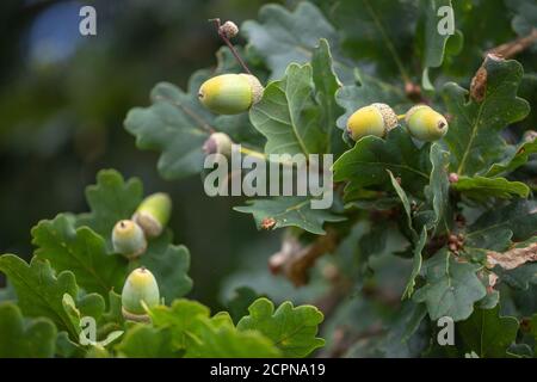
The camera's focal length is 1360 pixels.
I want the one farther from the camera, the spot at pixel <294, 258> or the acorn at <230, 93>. The spot at pixel <294, 258>.
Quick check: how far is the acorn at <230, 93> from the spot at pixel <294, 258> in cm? 16.0 centimetres.
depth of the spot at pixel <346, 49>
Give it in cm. 65.9 centimetres.
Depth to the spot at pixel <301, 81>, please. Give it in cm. 58.4 centimetres.
